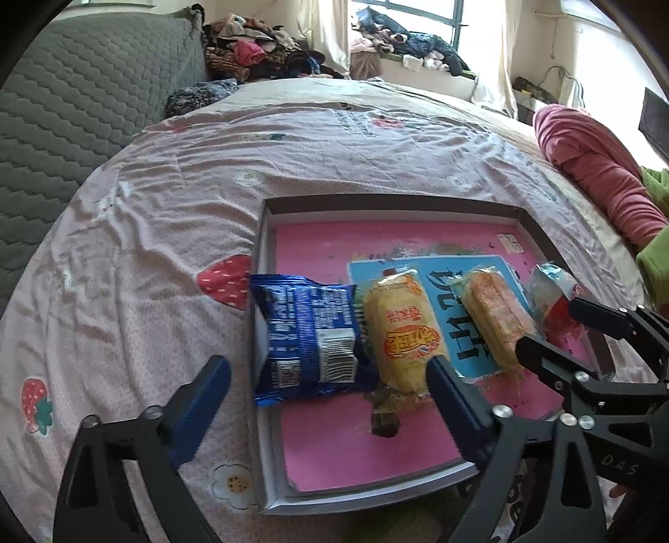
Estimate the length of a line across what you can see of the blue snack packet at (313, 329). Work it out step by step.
Physical size: about 6.9 cm
Endpoints: (311, 280), (317, 395)
Size in pixels = sqrt((317 - 311)^2 + (395 - 280)^2) = 115 px
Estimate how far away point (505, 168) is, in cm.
36.7
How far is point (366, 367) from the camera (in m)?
0.14
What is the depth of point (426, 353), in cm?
13.7
